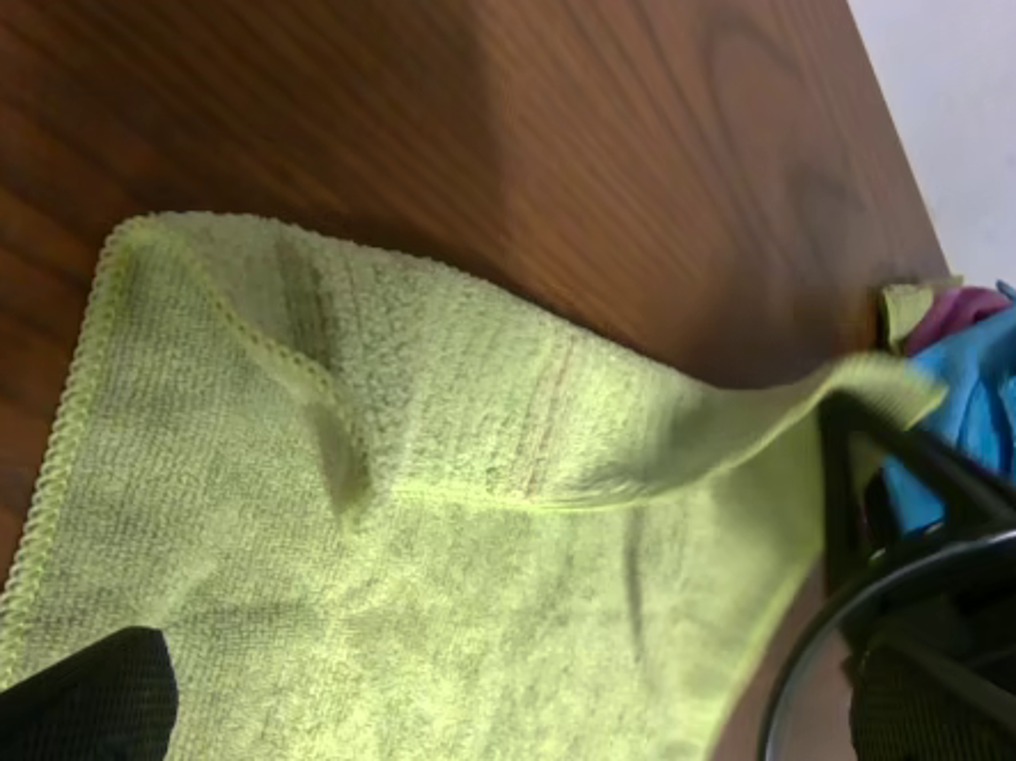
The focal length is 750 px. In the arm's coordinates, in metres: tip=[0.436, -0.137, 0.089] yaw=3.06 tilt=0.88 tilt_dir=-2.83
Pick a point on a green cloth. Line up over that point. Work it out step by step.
Green cloth: at (450, 530)
Spot straight below the gripper: (156, 508)
Error right in the picture ≈ 0.084 m
Error up in the picture ≈ -0.024 m
Picture right, in the arm's axes = (cos(yaw), sin(yaw)) = (cos(3.06), sin(3.06)) = (-0.997, 0.082)
Picture up, in the arm's axes = (-sin(yaw), cos(yaw)) = (-0.082, -0.997)
Move = error right × picture right + error up × picture up = 0.084 × (-0.997, 0.082) + (-0.024) × (-0.082, -0.997) = (-0.082, 0.031) m
Goal = tip + move = (0.436, -0.137) + (-0.082, 0.031) = (0.354, -0.106) m
Distance to move = √((-0.082)² + 0.031²) = 0.088 m
Lined up to begin with (within 0.02 m)? 0.088 ≥ 0.02, so no
